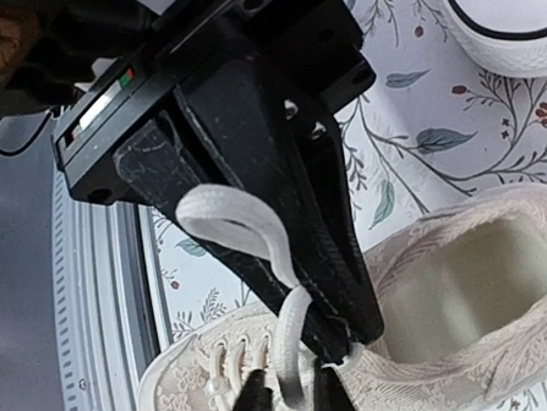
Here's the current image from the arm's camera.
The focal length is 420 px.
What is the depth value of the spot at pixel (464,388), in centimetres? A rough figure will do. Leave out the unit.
11
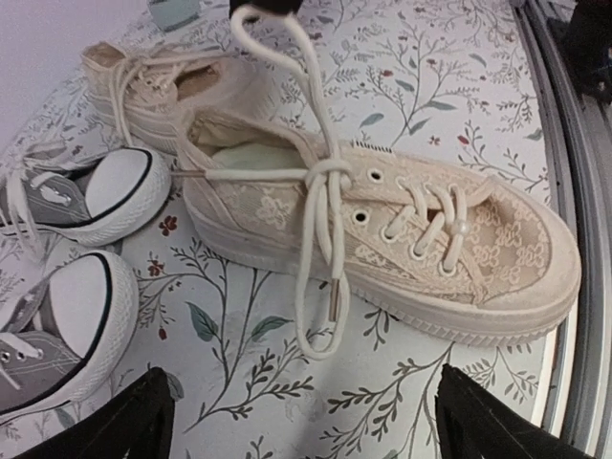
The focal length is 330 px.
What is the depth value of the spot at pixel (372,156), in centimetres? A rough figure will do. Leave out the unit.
16
